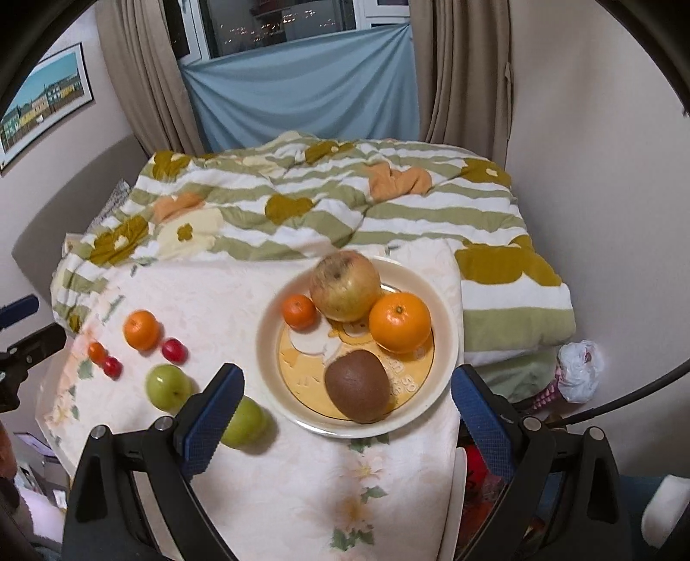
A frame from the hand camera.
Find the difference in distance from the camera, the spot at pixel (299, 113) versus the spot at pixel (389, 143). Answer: ~17.8 centimeters
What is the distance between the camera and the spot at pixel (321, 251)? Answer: ~61.5 centimeters
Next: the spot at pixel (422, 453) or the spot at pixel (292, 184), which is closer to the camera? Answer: the spot at pixel (422, 453)
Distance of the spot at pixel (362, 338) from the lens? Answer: ~27.1 centimeters
